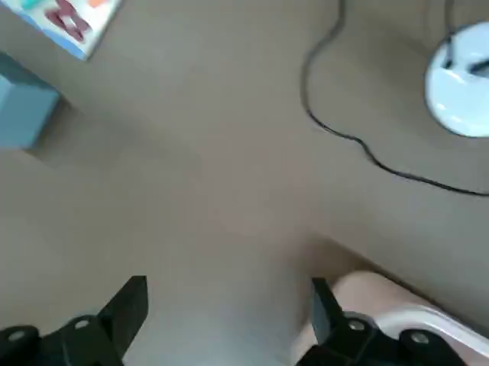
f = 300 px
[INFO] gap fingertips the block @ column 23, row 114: 35.6 cm.
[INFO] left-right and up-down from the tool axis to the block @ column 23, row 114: 26.4 cm to the left and 11.2 cm up.
